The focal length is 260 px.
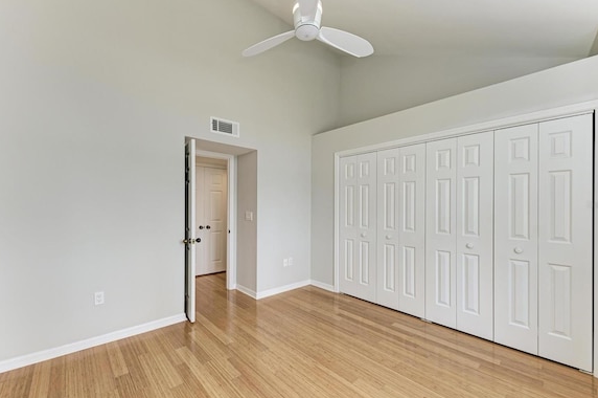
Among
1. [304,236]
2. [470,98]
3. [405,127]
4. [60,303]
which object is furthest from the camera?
[304,236]

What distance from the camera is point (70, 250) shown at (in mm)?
2259

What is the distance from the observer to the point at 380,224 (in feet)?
11.3

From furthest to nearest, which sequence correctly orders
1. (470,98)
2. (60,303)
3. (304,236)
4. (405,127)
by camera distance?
1. (304,236)
2. (405,127)
3. (470,98)
4. (60,303)

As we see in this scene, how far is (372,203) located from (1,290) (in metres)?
3.72

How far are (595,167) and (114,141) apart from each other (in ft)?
13.4

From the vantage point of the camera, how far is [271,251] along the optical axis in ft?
12.6

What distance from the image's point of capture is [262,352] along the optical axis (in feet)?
7.54

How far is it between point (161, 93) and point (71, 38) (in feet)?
2.64

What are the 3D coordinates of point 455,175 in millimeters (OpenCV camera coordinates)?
(1622, -240, 2811)

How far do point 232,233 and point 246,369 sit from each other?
7.41 feet

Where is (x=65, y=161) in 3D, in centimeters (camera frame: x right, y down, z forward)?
(-207, -33, 225)

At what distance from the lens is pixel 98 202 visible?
241cm

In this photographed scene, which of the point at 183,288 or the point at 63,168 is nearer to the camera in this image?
the point at 63,168

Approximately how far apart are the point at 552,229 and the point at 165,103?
12.6 feet

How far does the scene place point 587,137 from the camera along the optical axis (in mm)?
2138

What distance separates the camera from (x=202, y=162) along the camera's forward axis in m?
4.79

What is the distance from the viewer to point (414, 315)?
3.08 metres

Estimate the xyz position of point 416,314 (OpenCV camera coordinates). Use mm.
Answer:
(1352, 1341, 3063)

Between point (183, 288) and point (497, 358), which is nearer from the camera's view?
point (497, 358)

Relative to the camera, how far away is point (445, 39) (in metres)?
3.13

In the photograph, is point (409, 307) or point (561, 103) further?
point (409, 307)

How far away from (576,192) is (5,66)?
4.64 m
